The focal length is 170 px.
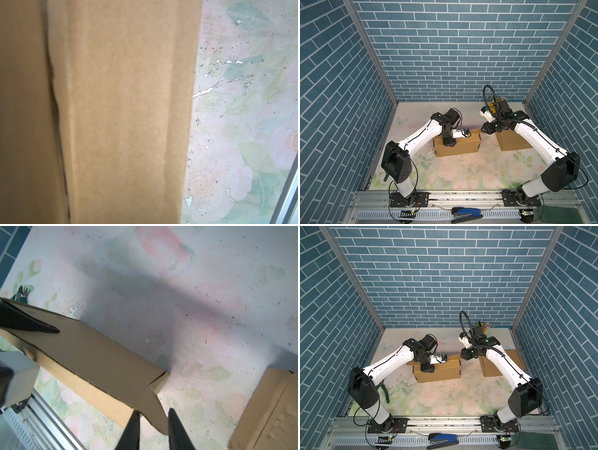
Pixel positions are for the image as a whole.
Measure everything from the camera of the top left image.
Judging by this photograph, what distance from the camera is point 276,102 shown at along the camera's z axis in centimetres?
23.9

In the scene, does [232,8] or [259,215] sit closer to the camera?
[232,8]

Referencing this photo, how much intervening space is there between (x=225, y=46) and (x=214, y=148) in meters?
0.12

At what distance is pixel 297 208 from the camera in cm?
26.5

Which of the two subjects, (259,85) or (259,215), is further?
(259,215)

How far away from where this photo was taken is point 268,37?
0.23m

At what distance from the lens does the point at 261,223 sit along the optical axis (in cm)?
26.4

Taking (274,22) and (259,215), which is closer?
(274,22)

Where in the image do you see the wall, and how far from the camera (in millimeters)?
(235, 111), 235 millimeters

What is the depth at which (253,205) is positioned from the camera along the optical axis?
25.8cm

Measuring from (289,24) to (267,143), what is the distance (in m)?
0.13

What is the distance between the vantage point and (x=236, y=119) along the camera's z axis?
0.777 ft

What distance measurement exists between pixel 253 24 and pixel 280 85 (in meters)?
0.08

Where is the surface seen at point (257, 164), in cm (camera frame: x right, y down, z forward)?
(14.4, 6.8, 24.9)

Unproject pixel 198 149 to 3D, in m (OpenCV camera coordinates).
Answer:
(0.064, 0.049, 0.237)

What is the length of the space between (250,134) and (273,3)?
142mm

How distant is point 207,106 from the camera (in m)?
0.23

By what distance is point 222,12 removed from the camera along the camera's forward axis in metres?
0.22
